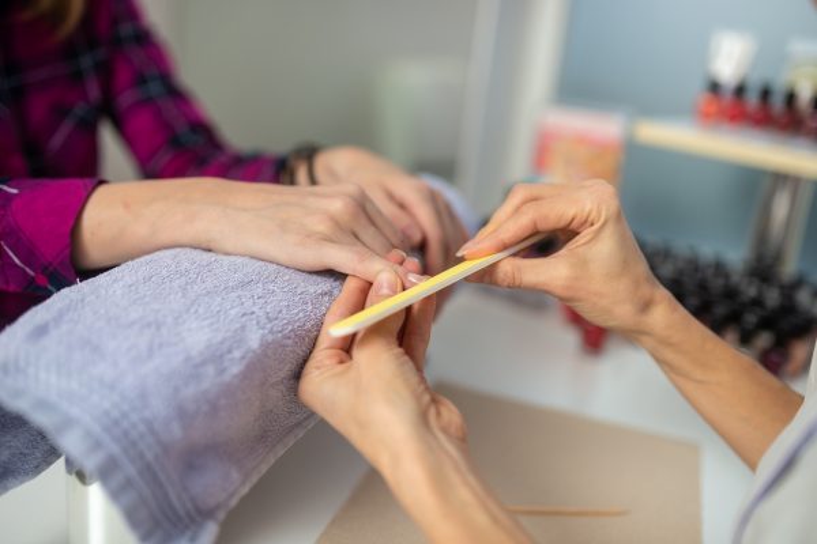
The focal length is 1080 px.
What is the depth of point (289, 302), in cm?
69.5
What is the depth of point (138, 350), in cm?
61.2
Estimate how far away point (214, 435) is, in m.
0.62
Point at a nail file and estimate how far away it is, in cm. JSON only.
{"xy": [422, 290], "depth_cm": 67.9}
